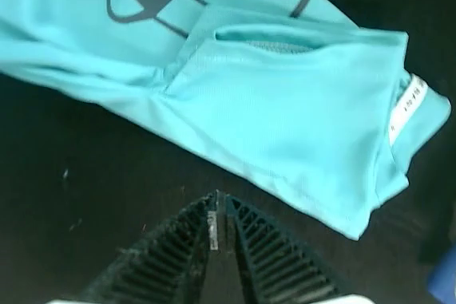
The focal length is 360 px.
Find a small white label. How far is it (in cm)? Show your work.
Location: (404, 111)
Opposite edges: (389, 136), (422, 80)
Size in the image = sqrt((422 - 389)**2 + (136 - 80)**2) = 65 px
True size ~ 3.9 cm
Depth = focal length * true size / size in the image = 360 * 3.9 / 65 = 21.6 cm
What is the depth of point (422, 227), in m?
0.247
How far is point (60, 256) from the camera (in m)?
0.239
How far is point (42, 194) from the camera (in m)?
0.229
